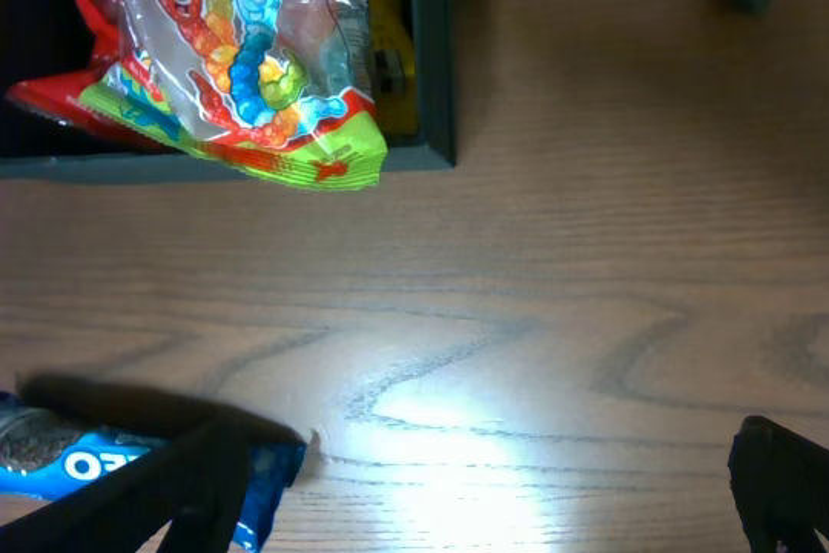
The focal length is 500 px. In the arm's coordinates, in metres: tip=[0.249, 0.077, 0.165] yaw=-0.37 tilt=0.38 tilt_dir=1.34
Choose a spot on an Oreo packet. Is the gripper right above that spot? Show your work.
Oreo packet: at (59, 452)
Going straight down, the gripper lands at: (506, 322)
Offset right in the image ≈ -0.228 m
Offset up in the image ≈ -0.067 m
Image right, in the arm's axes = (cos(yaw), sin(yaw)) = (cos(-0.37), sin(-0.37)) = (0.932, -0.362)
Image up, in the arm's axes = (-sin(yaw), cos(yaw)) = (0.362, 0.932)
Move = offset right × image right + offset up × image up = -0.228 × (0.932, -0.362) + (-0.067) × (0.362, 0.932) = (-0.237, 0.020) m
Target = tip + move = (0.249, 0.077) + (-0.237, 0.020) = (0.012, 0.097) m
Distance to move = √((-0.237)² + 0.020²) = 0.238 m
Lined up (within 0.02 m)? 0.238 ≥ 0.02, so no
